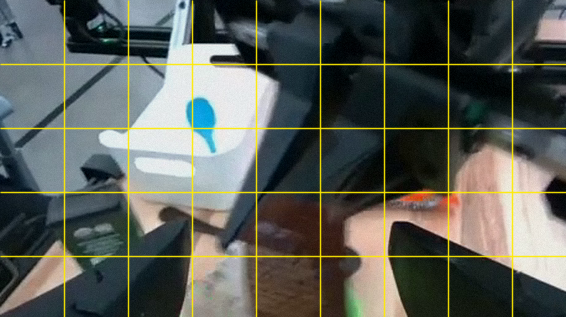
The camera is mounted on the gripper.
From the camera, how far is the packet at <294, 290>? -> ~12.0 centimeters
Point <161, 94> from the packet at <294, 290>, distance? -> ~38.9 centimeters
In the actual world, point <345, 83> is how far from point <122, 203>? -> ~22.8 centimeters
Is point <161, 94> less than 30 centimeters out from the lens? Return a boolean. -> false
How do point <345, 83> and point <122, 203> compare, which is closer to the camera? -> point <345, 83>
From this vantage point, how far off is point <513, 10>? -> ~13.3 centimeters
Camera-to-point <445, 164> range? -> ~12.9 centimeters
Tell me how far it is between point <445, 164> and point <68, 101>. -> ~238.2 centimeters
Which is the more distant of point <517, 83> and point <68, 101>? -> point <68, 101>
